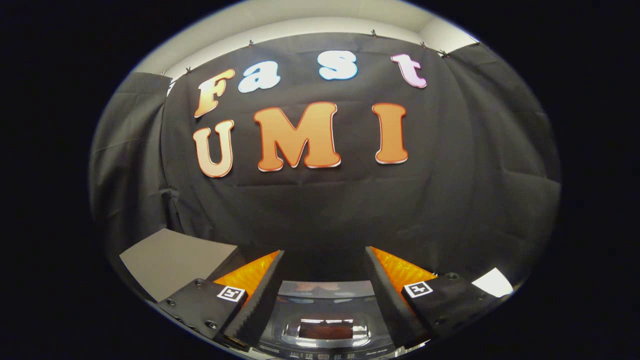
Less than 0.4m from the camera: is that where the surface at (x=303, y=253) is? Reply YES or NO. NO
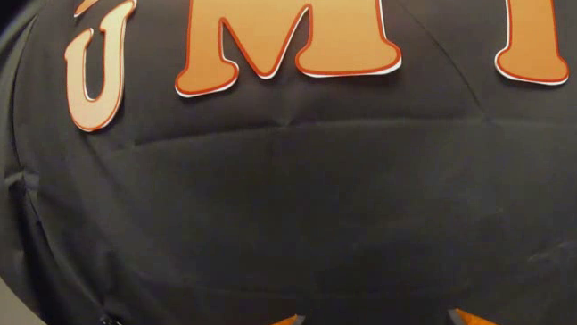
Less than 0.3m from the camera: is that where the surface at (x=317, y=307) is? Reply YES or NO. NO
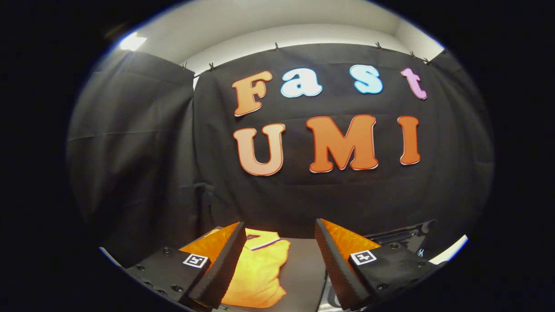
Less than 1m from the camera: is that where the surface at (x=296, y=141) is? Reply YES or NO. YES
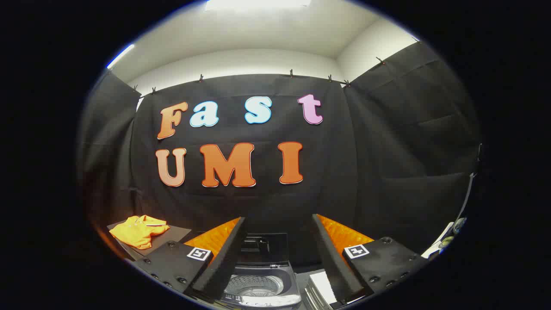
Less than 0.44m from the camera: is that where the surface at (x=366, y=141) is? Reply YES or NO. NO
